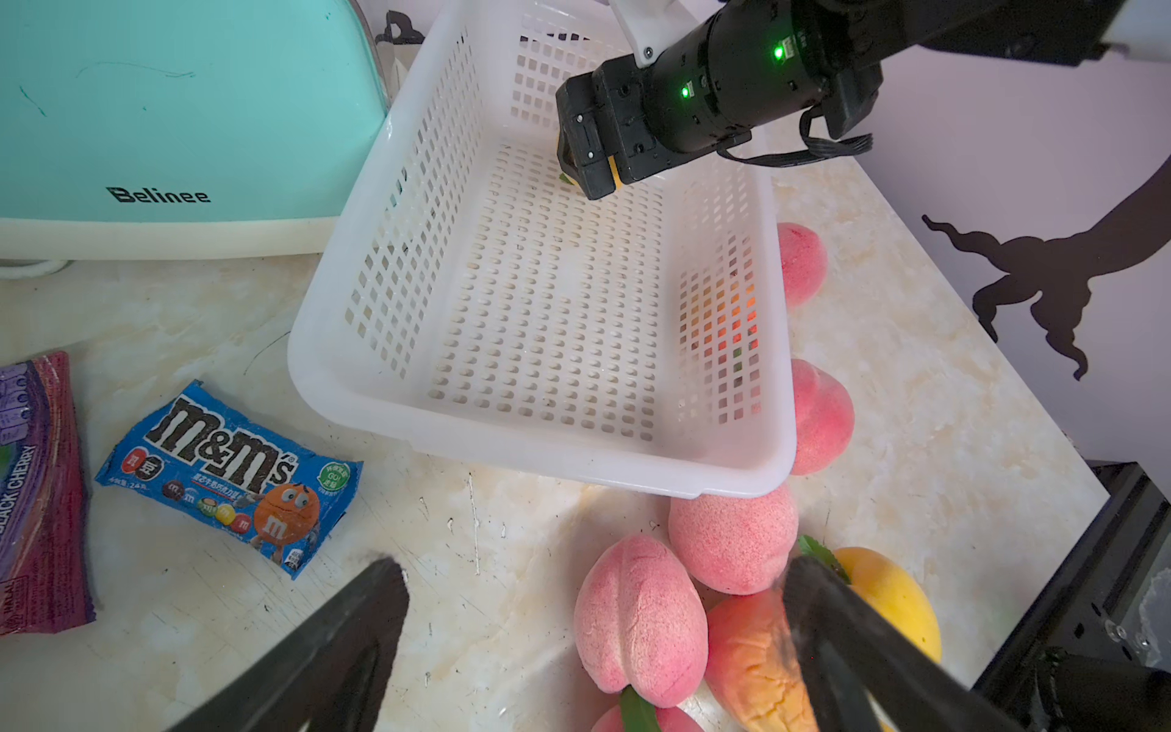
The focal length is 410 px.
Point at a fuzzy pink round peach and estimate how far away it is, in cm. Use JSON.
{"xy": [640, 621], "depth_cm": 20.9}
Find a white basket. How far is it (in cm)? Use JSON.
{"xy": [522, 326], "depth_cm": 32.1}
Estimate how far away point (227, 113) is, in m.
0.20
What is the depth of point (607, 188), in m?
0.28
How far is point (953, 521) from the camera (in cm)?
37.7
